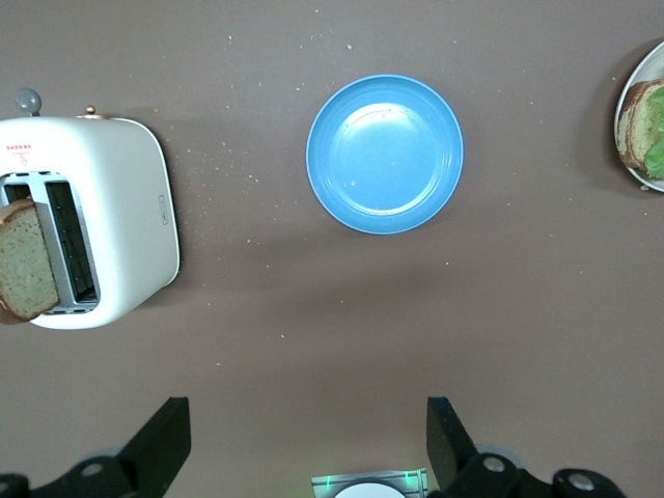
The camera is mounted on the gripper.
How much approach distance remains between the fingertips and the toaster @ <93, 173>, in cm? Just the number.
24.0
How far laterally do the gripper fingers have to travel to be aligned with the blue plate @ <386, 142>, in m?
0.076 right
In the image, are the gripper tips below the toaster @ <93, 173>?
Yes.
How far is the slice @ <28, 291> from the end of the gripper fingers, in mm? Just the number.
363
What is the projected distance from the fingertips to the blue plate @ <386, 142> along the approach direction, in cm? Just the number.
37.3
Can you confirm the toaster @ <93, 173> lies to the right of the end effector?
No.
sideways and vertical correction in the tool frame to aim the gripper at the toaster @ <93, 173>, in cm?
22.8 left, 12.0 up
